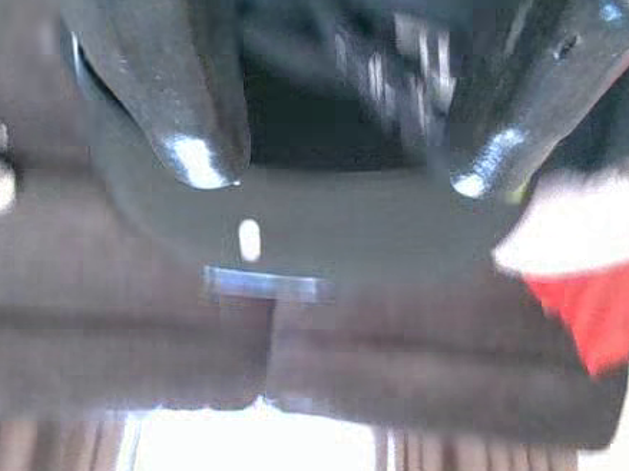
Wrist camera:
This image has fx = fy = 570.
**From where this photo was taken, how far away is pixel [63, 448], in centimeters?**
around 129 cm

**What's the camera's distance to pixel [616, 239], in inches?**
around 31 in

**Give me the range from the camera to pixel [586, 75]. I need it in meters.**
around 0.07 m

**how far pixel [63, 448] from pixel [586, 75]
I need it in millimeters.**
around 1445 mm

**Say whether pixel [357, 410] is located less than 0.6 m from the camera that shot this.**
no

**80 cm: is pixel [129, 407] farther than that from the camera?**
yes

